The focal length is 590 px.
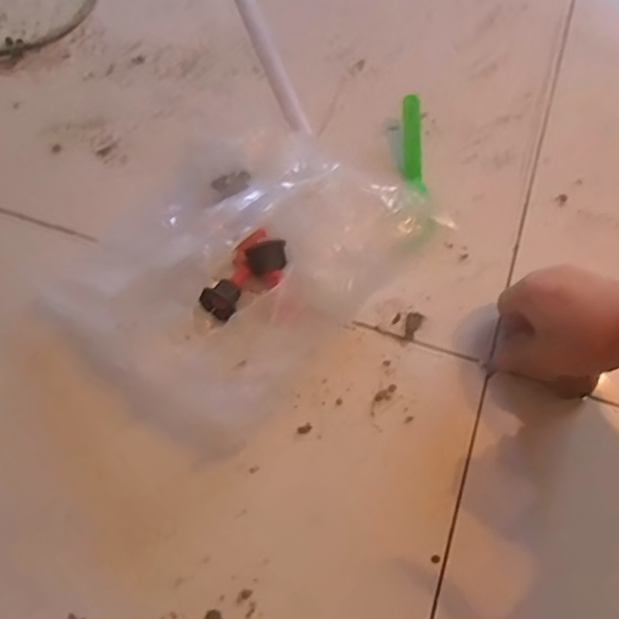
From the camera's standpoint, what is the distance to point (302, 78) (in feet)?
1.751

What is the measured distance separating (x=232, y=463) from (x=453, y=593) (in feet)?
0.562

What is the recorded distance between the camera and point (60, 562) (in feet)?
1.296

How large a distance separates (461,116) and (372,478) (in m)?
0.322

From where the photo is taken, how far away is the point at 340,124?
51.3 centimetres

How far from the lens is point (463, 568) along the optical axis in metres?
0.396

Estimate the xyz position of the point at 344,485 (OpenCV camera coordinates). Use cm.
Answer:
(2.4, 12.3, 41.2)

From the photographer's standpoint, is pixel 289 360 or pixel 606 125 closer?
pixel 289 360

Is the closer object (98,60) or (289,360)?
(289,360)

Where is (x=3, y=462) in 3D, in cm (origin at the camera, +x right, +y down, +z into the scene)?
(-21.5, 10.7, 41.3)

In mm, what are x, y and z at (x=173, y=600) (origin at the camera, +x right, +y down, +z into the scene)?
(-90, 191, 387)

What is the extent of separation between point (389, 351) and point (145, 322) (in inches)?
7.29

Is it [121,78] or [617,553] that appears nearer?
[617,553]

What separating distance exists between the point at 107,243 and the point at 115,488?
0.189 metres

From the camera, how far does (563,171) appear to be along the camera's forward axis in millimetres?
497

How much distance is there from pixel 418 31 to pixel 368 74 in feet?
0.233

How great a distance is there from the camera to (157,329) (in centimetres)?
44.2

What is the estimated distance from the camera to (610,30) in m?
0.537

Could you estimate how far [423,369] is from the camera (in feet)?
1.451

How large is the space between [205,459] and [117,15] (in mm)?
414

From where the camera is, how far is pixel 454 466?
0.419 meters
